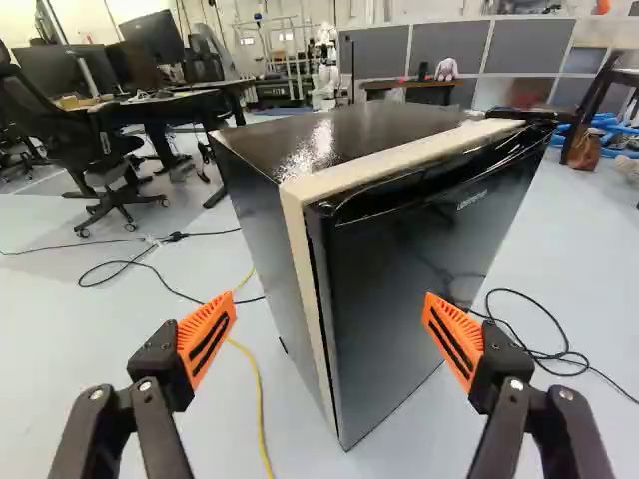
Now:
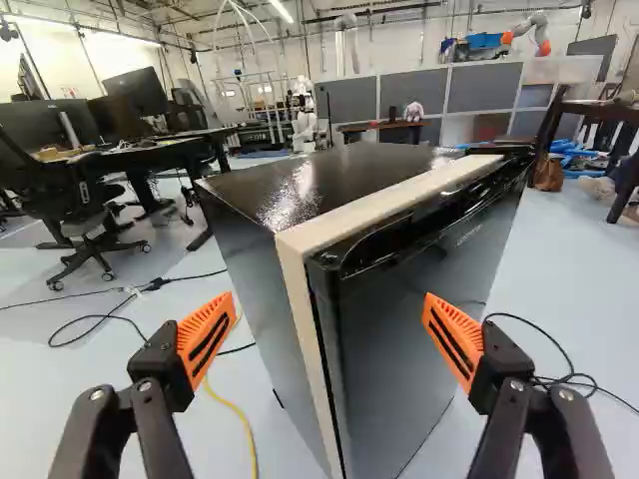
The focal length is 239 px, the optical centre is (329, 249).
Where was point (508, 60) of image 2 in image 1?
[560, 16]
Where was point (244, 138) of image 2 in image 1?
[261, 92]
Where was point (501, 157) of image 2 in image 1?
[521, 122]
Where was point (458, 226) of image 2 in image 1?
[461, 188]
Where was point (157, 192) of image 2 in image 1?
[174, 146]
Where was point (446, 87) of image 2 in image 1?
[486, 43]
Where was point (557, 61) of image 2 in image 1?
[616, 21]
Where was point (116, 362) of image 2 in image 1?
[140, 305]
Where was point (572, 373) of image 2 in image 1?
[566, 351]
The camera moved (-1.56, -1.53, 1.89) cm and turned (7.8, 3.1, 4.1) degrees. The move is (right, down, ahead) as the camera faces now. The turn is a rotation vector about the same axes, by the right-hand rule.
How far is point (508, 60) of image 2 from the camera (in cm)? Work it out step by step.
In image 1: (560, 16)
Lens distortion: too large to triangulate
Depth ≈ 281.0 cm
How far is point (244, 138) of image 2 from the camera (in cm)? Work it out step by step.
In image 1: (261, 92)
Lens distortion: small
Corrected for the turn = (261, 92) rotated by (-7.8, -3.1, -4.1) degrees = (243, 138)
Shift in x = 243 - 244 = -1 px, too small to triangulate
Depth ≈ 498.6 cm
